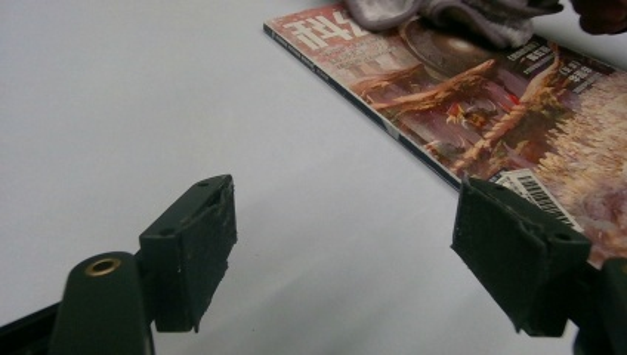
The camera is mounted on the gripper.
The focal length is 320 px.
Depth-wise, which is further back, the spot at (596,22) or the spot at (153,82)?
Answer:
The spot at (596,22)
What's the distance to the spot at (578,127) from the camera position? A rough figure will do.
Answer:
Around 0.19 m
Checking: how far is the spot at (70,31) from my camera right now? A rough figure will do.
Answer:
Around 0.22 m
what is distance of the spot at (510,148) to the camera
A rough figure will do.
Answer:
Around 0.18 m
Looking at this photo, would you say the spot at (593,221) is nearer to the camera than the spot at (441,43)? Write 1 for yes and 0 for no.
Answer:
1
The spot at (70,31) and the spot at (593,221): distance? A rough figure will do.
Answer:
Around 0.33 m
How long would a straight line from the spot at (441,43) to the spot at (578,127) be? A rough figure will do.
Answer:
Around 0.11 m
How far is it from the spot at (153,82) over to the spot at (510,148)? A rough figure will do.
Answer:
Around 0.21 m
